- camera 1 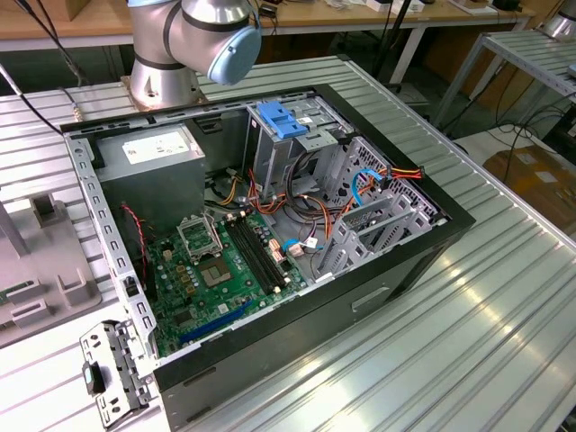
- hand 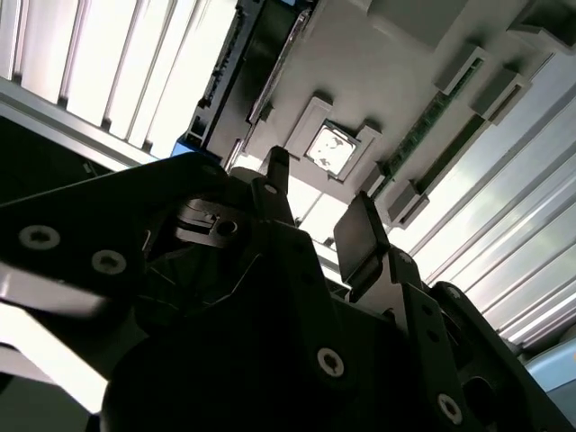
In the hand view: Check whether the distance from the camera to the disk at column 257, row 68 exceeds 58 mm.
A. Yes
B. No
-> A. Yes
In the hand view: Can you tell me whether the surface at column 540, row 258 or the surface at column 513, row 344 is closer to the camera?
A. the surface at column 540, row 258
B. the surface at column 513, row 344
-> A. the surface at column 540, row 258
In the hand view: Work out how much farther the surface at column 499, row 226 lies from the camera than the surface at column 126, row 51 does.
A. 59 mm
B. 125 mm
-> A. 59 mm
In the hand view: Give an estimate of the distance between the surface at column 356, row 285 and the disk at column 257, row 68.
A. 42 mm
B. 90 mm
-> B. 90 mm
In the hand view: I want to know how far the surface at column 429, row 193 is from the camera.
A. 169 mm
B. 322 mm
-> B. 322 mm
